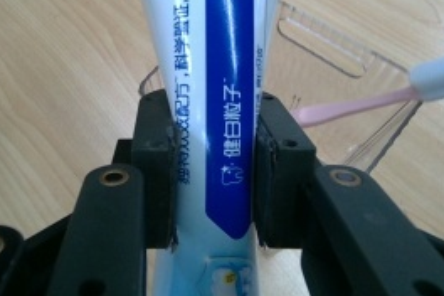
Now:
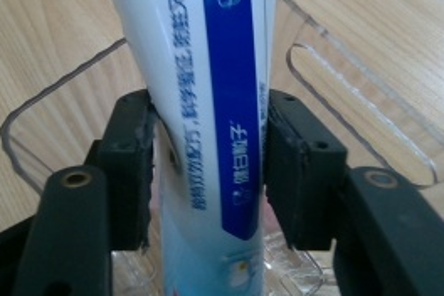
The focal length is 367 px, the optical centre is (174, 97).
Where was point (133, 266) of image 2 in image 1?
hidden
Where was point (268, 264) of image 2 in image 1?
hidden
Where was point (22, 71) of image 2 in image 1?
[103, 79]
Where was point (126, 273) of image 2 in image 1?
hidden
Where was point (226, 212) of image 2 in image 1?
moved
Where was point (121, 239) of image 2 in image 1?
on the gripper
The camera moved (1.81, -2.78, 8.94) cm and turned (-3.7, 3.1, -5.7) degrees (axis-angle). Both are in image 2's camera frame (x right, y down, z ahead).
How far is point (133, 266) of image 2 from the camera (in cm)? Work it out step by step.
Same point in image 1: hidden, so can't triangulate
Estimated depth: about 18.0 cm
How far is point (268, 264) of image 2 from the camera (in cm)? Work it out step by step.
Same point in image 1: hidden, so can't triangulate
Estimated depth: about 18.0 cm
